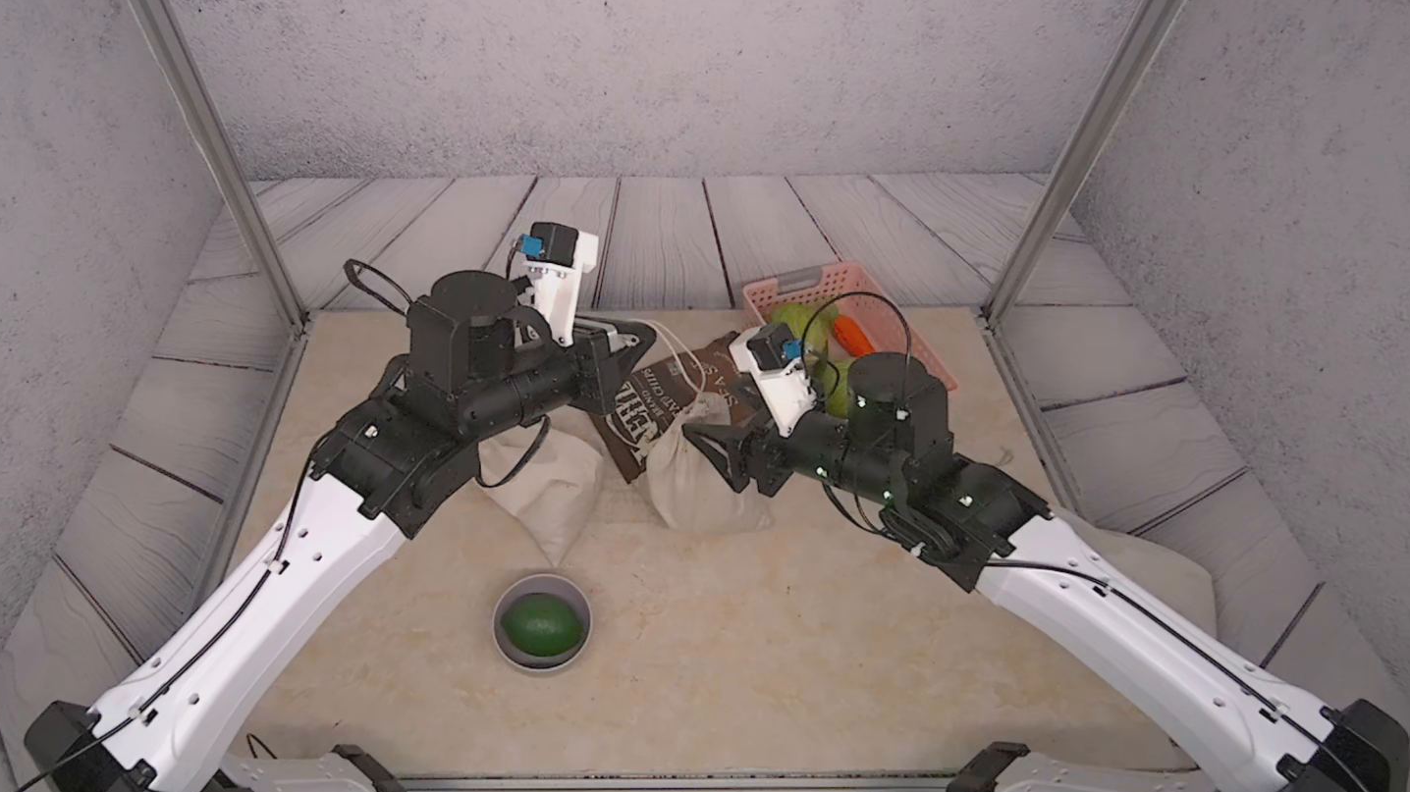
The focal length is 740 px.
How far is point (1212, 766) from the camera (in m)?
0.427
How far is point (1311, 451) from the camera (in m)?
0.722
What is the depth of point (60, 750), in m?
0.388
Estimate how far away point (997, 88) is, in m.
0.980
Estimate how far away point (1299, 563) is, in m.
0.728
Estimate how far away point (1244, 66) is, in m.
0.788
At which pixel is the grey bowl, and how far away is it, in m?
(546, 622), 0.827 m
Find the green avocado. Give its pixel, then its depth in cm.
(546, 624), 82.7 cm
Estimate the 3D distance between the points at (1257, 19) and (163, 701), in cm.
112.4
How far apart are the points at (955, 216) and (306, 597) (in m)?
1.065
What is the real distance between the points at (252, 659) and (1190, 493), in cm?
99.7
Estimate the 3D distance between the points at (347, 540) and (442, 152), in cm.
74.1
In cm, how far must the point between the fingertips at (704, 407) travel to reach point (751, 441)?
10.2
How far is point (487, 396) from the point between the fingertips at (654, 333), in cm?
17.9
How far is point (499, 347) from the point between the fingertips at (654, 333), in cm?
19.0
